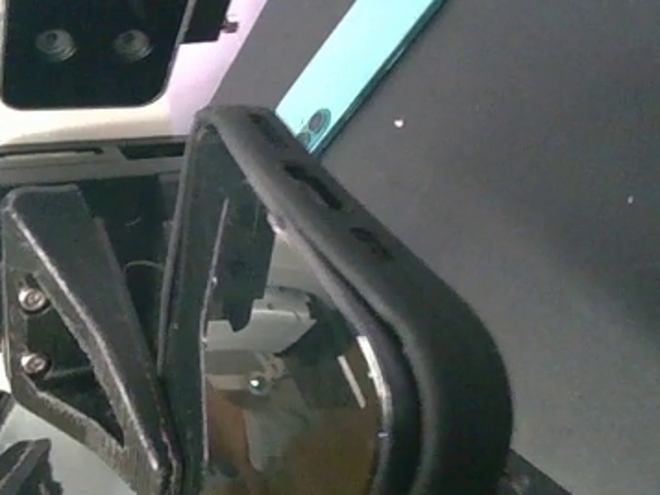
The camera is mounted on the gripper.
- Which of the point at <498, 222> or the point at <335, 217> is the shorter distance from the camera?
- the point at <335, 217>
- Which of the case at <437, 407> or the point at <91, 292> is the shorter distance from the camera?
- the case at <437, 407>
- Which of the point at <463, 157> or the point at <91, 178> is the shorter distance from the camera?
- the point at <91, 178>
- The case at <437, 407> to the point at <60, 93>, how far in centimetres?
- 13.2 centimetres
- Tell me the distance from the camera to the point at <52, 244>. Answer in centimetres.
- 16.2 centimetres
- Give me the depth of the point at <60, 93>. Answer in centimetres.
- 16.6 centimetres
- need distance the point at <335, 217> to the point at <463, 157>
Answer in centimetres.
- 30.9 centimetres
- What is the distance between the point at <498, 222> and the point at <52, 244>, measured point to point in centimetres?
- 24.3 centimetres
